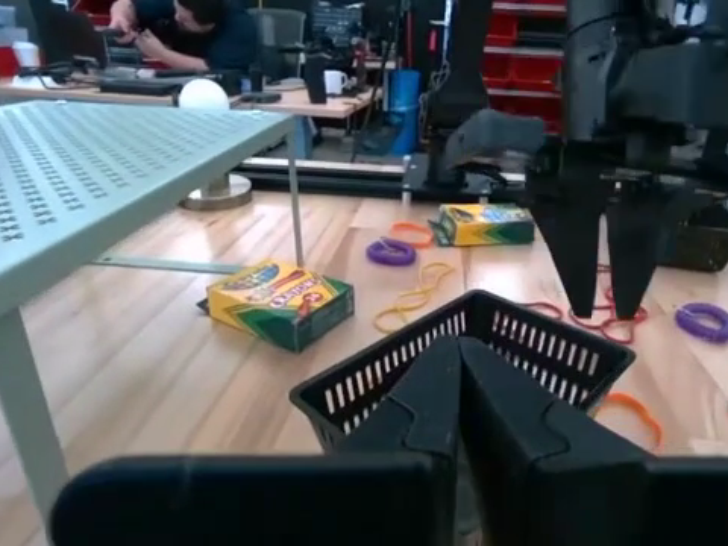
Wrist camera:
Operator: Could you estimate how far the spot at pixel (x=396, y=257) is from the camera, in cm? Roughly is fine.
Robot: It's about 51 cm away.
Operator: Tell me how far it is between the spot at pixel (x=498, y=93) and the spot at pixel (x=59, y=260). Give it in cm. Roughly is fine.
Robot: roughly 380 cm
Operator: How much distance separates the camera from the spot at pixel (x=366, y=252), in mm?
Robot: Estimated at 529 mm.
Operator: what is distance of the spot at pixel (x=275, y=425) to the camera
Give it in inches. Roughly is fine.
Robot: It's roughly 12 in from the lens.
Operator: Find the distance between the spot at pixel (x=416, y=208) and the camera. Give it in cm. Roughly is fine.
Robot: Looks like 67 cm.
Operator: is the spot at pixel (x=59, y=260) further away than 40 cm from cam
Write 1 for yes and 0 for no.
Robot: 0
